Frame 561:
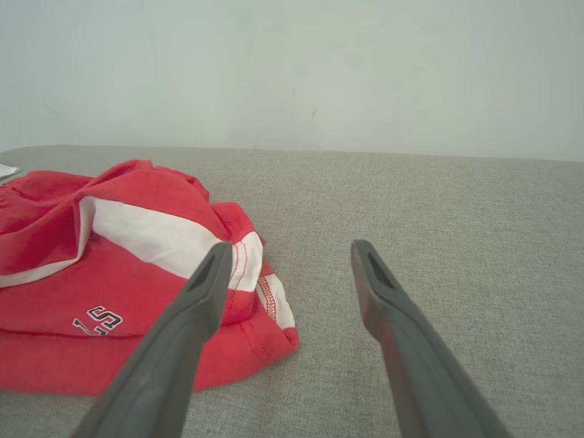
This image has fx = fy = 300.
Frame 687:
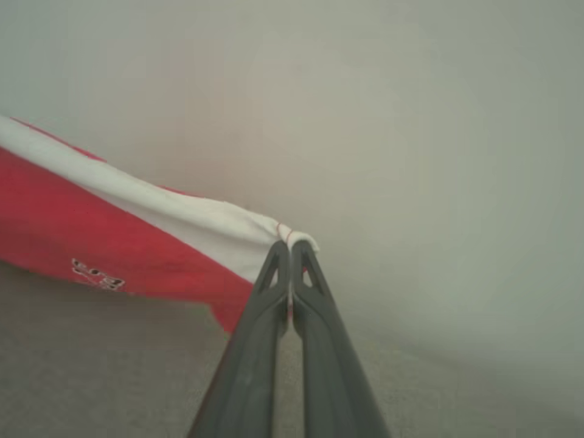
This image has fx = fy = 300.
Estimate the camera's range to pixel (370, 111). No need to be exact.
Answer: 29 centimetres.
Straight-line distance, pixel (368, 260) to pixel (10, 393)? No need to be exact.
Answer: 32 centimetres.
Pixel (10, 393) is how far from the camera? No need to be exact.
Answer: 16 centimetres.
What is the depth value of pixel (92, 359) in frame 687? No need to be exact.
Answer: 18 centimetres.
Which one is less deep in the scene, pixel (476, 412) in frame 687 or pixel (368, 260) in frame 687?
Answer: Pixel (476, 412) in frame 687.
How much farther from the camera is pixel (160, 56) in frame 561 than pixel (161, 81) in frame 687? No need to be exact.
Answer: 20 centimetres.
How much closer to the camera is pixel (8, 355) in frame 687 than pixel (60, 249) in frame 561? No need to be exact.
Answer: 5 centimetres.
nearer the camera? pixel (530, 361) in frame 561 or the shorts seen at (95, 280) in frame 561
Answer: Pixel (530, 361) in frame 561.
